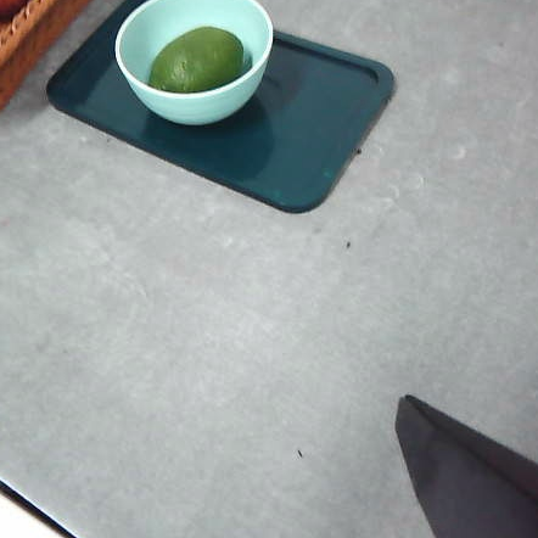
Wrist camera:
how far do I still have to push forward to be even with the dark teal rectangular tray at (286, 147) 33.9 cm
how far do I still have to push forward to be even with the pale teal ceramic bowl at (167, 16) 39.5 cm
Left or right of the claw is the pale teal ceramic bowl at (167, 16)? left
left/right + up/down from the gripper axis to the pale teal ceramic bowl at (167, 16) 2.2 cm left, 11.2 cm up
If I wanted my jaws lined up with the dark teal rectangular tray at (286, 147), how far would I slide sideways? 7.2 cm right
